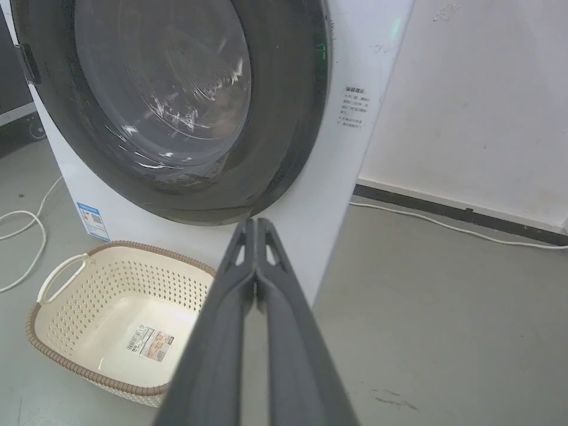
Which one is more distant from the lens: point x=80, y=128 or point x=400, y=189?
point x=400, y=189
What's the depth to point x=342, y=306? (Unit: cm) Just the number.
70.2
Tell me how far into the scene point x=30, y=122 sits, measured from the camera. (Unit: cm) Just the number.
106.3
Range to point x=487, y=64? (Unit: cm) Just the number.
74.3
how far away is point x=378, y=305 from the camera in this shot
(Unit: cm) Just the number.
71.6
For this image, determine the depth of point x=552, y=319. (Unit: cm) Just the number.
74.3
